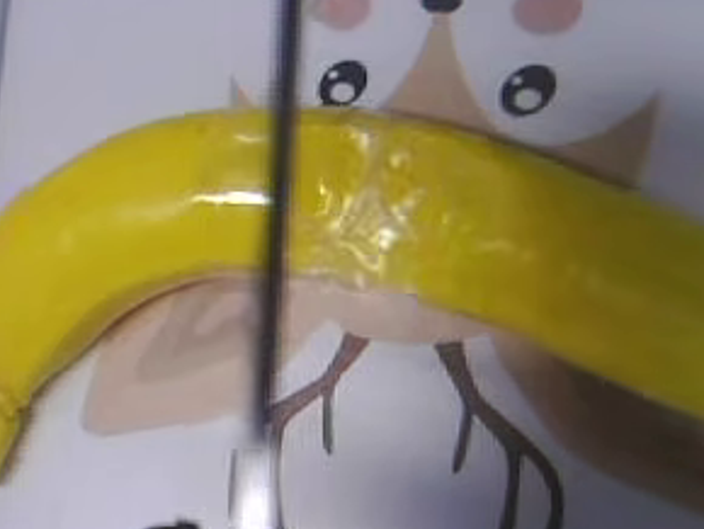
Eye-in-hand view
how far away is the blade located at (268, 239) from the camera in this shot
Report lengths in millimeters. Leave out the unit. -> 225
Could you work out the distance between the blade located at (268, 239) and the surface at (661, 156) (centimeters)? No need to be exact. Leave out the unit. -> 8
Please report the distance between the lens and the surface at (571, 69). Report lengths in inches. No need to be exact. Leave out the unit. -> 10
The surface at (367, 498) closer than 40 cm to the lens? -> Yes.
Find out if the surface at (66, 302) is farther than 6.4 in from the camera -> Yes.
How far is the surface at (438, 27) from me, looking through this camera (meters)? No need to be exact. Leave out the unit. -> 0.25
